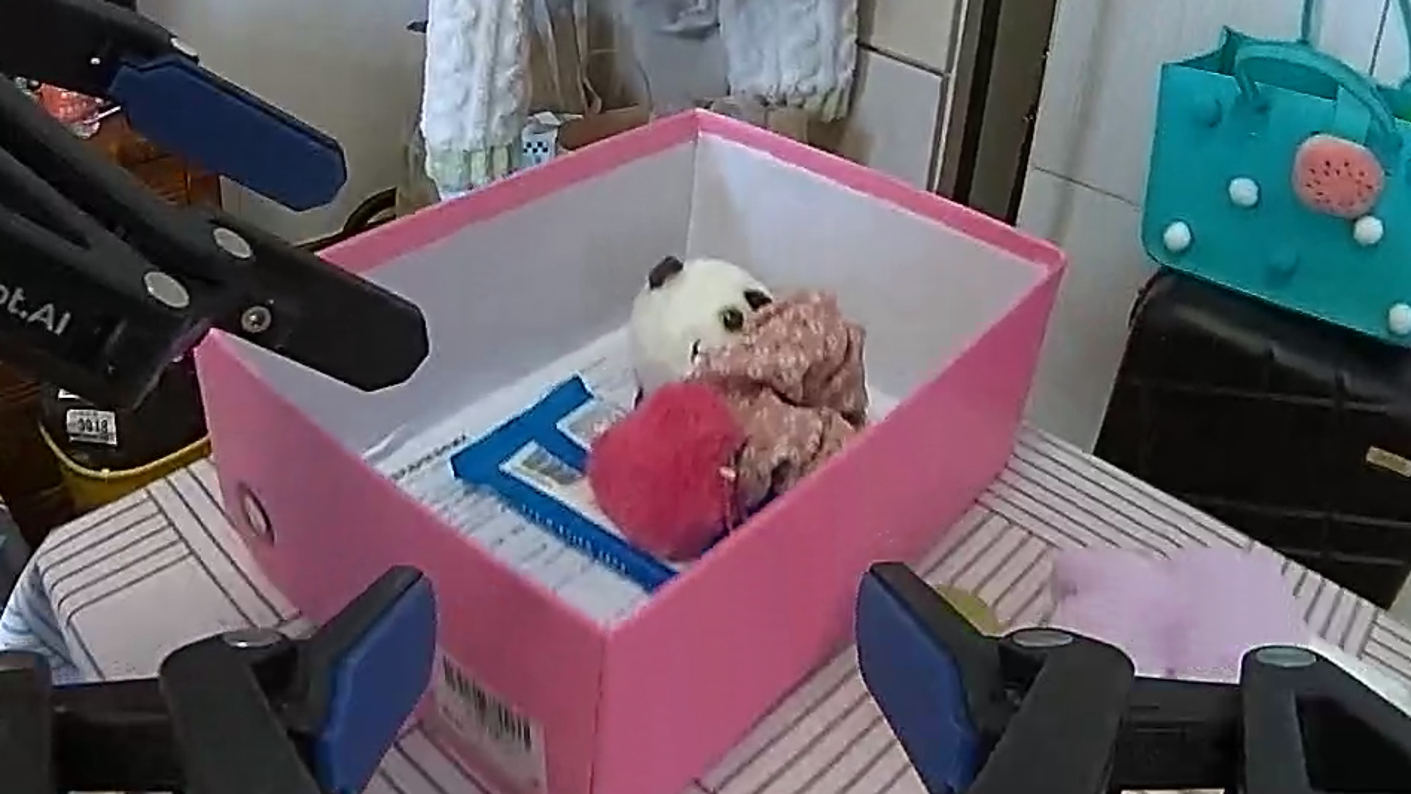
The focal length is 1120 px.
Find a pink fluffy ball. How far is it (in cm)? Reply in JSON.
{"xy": [666, 468], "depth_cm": 39.9}
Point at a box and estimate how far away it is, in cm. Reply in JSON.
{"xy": [582, 717], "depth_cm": 27.2}
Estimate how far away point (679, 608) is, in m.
0.28
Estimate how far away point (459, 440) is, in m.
0.48
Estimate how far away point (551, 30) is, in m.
1.65
